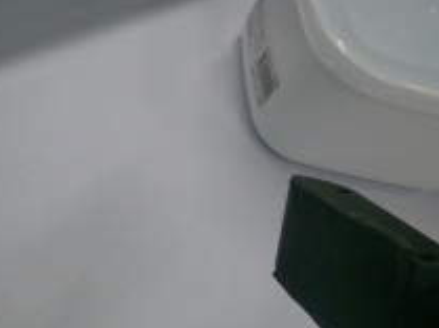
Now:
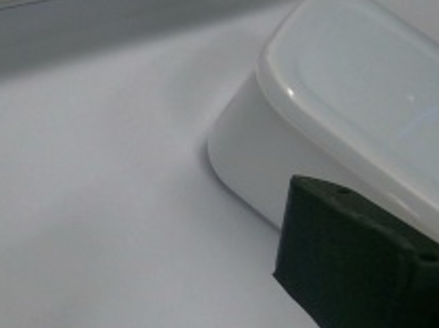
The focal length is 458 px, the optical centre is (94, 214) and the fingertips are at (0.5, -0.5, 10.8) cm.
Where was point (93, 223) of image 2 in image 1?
[106, 212]
